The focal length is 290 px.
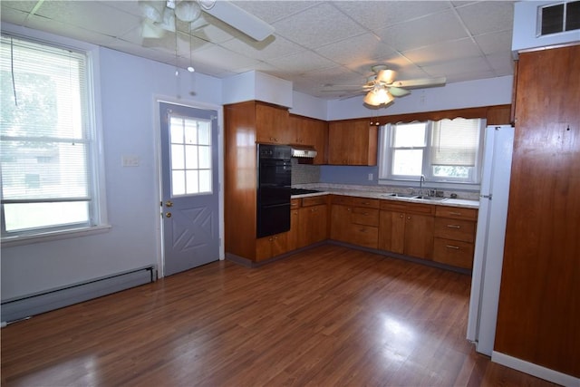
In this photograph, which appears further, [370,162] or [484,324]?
[370,162]

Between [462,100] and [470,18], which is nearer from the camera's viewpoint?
[470,18]

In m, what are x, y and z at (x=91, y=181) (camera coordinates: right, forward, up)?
(-2.05, 3.01, 0.12)

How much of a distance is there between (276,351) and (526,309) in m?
1.80

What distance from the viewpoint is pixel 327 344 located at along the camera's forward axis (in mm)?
2303

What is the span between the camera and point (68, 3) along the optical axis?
2123mm

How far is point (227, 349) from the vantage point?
223 centimetres

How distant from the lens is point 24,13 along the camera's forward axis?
2273 millimetres

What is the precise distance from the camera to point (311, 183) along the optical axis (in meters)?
5.66

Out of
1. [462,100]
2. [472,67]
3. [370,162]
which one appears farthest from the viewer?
[370,162]

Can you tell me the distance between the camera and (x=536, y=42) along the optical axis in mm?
1917

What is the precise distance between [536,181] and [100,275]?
13.0ft

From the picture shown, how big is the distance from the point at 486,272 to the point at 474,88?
2897 mm

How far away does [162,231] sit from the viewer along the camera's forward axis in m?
3.56

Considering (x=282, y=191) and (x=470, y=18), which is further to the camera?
(x=282, y=191)

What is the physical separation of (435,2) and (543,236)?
178cm

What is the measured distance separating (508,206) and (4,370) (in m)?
3.67

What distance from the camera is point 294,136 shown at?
4.68 metres

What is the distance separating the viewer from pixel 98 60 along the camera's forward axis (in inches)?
115

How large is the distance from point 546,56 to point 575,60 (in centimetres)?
15

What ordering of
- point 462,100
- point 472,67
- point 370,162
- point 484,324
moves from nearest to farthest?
point 484,324
point 472,67
point 462,100
point 370,162

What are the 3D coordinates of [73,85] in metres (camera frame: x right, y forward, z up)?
(-2.12, 2.85, 1.06)

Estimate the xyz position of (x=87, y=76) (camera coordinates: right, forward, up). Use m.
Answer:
(-2.03, 2.90, 1.17)
